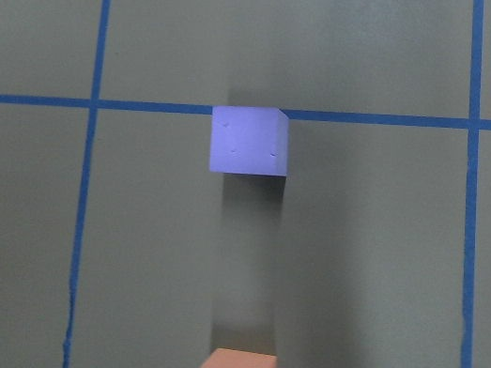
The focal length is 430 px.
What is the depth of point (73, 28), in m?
0.476
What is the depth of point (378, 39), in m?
0.433
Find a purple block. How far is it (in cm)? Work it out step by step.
Pixel: (249, 135)
Edge pixels: (212, 138), (287, 142)
Size in pixels = √((287 − 212)² + (142 − 138)²) = 75 px
True size ≈ 7.0 cm
Depth = focal length × true size / size in pixels = 430 × 7.0 / 75 = 40.1 cm
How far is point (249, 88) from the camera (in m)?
0.445
